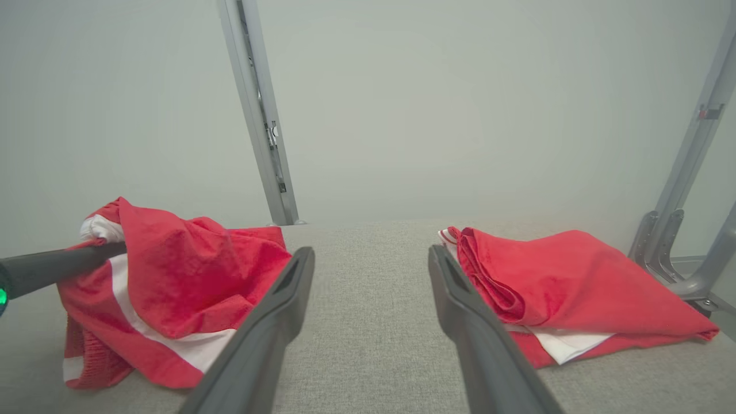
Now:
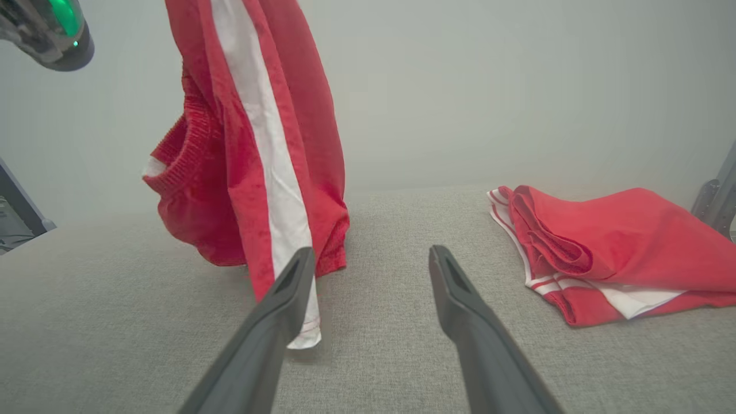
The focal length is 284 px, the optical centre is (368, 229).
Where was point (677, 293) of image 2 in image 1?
[607, 336]
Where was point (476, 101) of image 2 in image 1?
[435, 137]
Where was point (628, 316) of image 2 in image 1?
[560, 361]
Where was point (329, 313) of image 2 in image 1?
hidden
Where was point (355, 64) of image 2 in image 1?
[320, 98]
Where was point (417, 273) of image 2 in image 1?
[366, 317]
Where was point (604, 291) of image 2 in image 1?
[538, 336]
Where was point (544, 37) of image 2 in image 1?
[496, 82]
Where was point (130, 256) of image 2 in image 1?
hidden
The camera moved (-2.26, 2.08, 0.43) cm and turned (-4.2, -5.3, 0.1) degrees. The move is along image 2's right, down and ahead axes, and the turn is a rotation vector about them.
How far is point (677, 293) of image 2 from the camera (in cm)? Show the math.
Same point in image 1: (607, 336)
Lens distortion: too large to triangulate
Depth: about 19.8 cm
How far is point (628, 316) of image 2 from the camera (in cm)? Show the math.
Same point in image 1: (560, 361)
Lens distortion: too large to triangulate
Depth: about 18.8 cm
